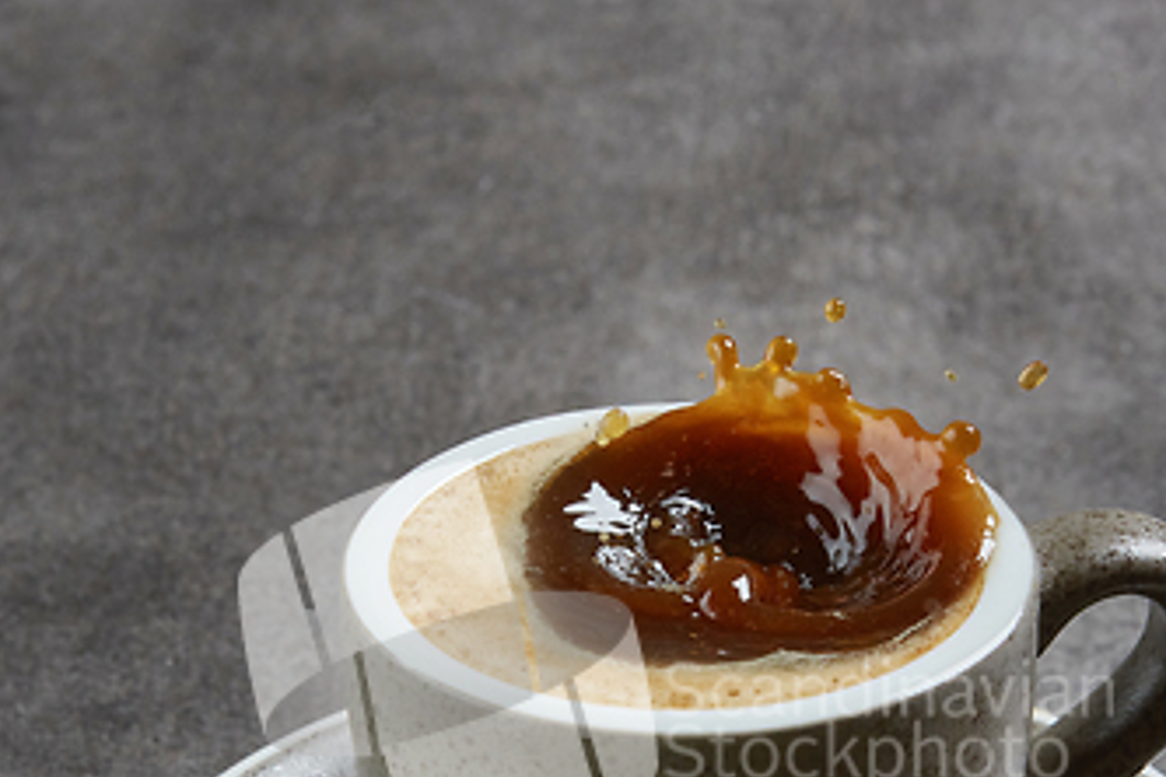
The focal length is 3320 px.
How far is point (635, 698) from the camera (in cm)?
29.7
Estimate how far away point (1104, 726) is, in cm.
33.1
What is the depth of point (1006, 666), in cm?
30.7
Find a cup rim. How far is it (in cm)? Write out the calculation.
Pixel: (653, 719)
Opposite edges: (344, 572), (1010, 635)
Size in pixels = sqrt((1010 - 344)**2 + (635 - 572)**2) = 669 px
Actual size ~ 6.2 cm
Distance from the camera = focal length * actual size / size in pixels = 3320 * 6.2 / 669 = 30.8 cm
